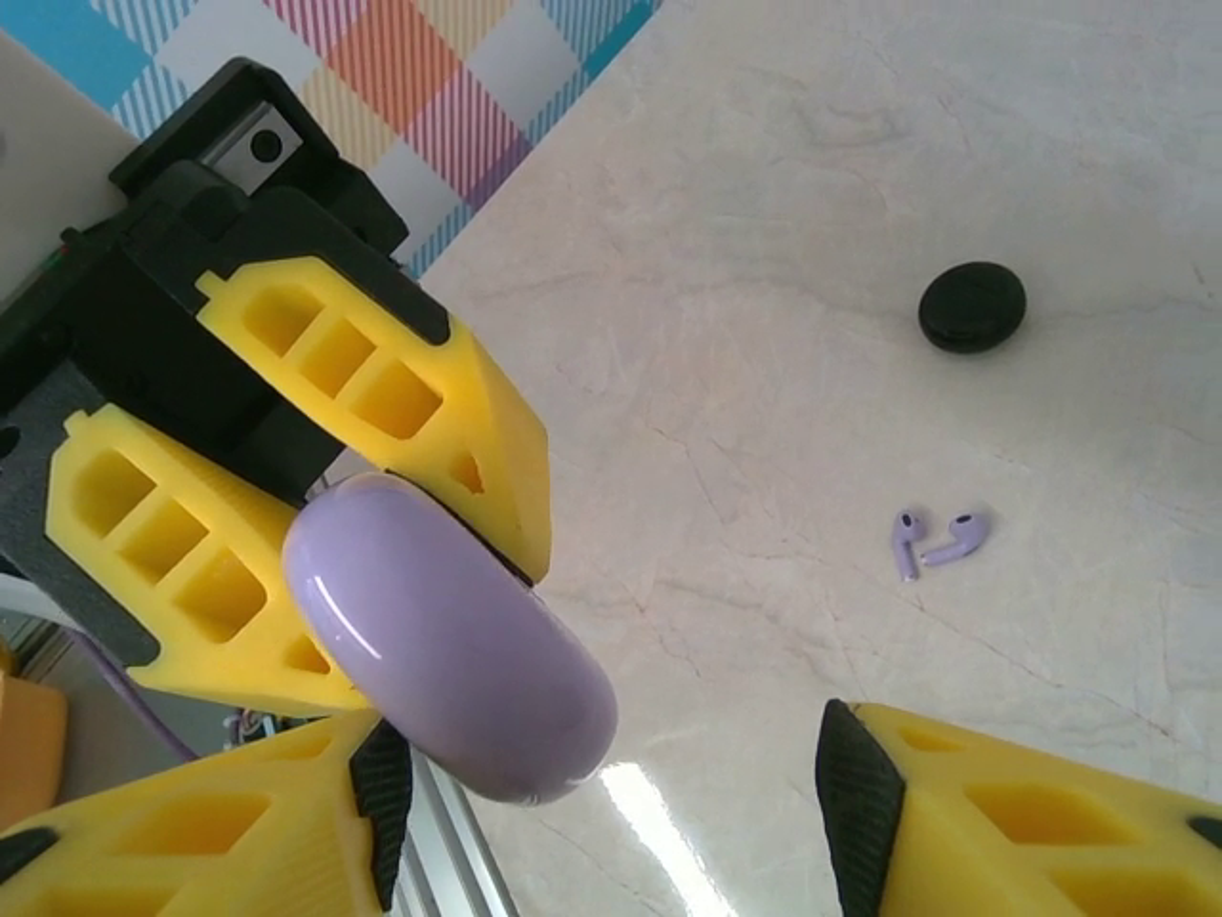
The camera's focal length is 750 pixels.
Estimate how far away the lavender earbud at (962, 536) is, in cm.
33.0
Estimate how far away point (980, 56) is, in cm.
45.2
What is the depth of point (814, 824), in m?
0.327
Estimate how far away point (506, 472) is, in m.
0.106
